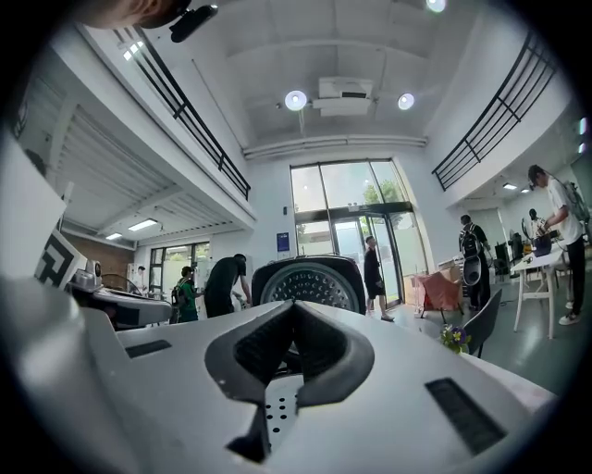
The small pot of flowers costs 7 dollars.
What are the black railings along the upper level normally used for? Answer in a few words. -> Stopping people from falling
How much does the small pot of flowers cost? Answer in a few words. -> 7 dollars
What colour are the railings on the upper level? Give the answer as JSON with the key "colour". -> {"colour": "black"}
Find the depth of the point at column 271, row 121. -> 3.69 m
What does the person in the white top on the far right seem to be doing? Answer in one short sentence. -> They are standing and looking down at something on a white table.
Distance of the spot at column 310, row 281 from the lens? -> 0.31 m
